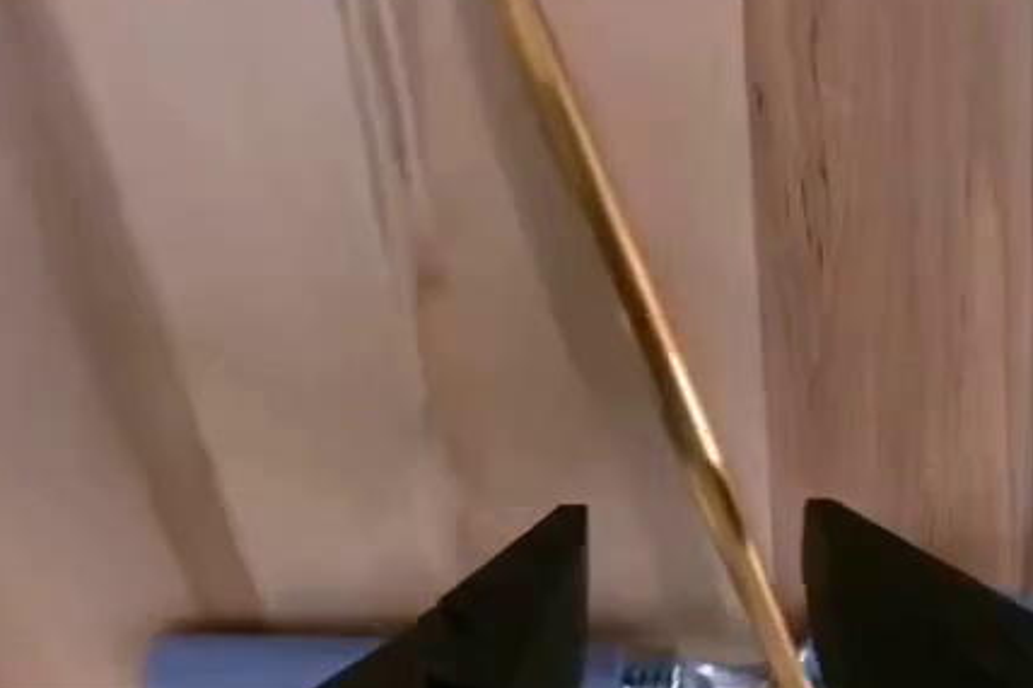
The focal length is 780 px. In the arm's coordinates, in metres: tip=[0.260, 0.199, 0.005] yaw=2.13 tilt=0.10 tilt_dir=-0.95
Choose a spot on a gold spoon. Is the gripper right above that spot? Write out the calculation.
Gold spoon: pixel (648, 351)
Spot straight below the gripper: (701, 493)
Offset right in the picture ≈ -0.008 m
Offset up in the picture ≈ 0.023 m
Picture right, in the arm's axes = (cos(yaw), sin(yaw)) = (cos(2.13), sin(2.13)) = (-0.531, 0.848)
Picture up, in the arm's axes = (-sin(yaw), cos(yaw)) = (-0.848, -0.531)
Move = offset right × picture right + offset up × picture up = -0.008 × (-0.531, 0.848) + 0.023 × (-0.848, -0.531) = (-0.015, -0.019) m
Goal = tip + move = (0.260, 0.199) + (-0.015, -0.019) = (0.245, 0.180) m
Length of the move = √((-0.015)² + (-0.019)²) = 0.024 m
Lined up (within 0.02 m)? 0.024 ≥ 0.02, so no
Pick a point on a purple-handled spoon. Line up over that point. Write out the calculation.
Purple-handled spoon: pixel (273, 674)
Spot straight below the gripper: (701, 493)
Offset right in the picture ≈ -0.070 m
Offset up in the picture ≈ -0.034 m
Picture right, in the arm's axes = (cos(yaw), sin(yaw)) = (cos(2.13), sin(2.13)) = (-0.531, 0.848)
Picture up, in the arm's axes = (-sin(yaw), cos(yaw)) = (-0.848, -0.531)
Move = offset right × picture right + offset up × picture up = -0.070 × (-0.531, 0.848) + (-0.034) × (-0.848, -0.531) = (0.066, -0.041) m
Goal = tip + move = (0.260, 0.199) + (0.066, -0.041) = (0.326, 0.158) m
Length of the move = √(0.066² + (-0.041)²) = 0.078 m
Lined up before the move (within 0.02 m)? 0.078 ≥ 0.02, so no
